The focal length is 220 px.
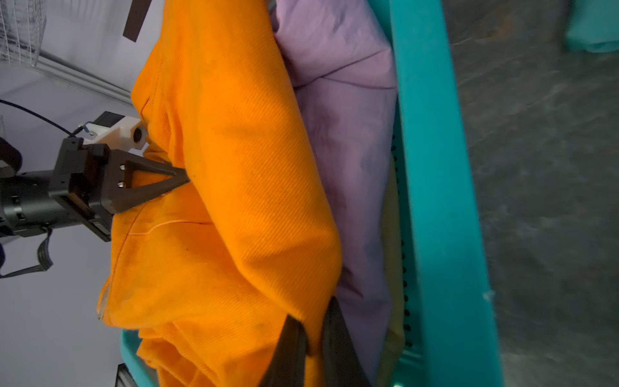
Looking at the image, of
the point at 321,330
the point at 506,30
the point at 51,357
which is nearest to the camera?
the point at 321,330

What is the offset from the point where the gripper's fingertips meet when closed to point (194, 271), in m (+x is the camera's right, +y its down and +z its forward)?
(-0.073, -0.003, 0.043)

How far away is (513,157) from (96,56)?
0.88 m

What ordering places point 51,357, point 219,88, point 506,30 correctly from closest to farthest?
1. point 219,88
2. point 506,30
3. point 51,357

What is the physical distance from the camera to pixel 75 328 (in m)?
0.53

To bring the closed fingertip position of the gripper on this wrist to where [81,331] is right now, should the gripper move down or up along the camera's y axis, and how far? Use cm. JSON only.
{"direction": "down", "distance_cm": 27.6}

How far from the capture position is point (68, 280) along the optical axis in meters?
0.53

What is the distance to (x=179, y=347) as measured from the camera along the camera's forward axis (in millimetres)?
143

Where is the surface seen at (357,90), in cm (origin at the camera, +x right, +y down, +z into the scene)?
(2.7, -5.2, 12.1)

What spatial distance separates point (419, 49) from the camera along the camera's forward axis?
81mm

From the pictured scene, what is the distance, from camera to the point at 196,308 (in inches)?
4.92

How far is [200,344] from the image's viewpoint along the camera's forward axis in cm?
12.2

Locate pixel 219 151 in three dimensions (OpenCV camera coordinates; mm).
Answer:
(-43, -18, 105)

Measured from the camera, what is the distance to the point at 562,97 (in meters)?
0.12

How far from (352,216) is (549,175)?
11.5 centimetres

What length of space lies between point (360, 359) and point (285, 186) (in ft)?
0.25

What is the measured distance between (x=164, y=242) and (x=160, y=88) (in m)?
0.15

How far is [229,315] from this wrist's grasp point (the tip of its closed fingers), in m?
0.04

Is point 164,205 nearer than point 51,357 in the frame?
Yes

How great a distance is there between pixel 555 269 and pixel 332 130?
136 millimetres

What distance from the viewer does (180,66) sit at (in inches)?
7.25

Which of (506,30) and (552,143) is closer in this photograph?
(552,143)

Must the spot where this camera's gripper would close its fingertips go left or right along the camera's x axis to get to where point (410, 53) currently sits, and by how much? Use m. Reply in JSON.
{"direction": "right", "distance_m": 0.038}

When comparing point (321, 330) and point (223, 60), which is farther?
point (223, 60)

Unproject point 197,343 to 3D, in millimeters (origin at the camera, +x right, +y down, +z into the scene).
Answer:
(-64, 82, 124)

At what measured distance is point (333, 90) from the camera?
12.5cm

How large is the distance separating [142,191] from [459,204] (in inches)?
9.94
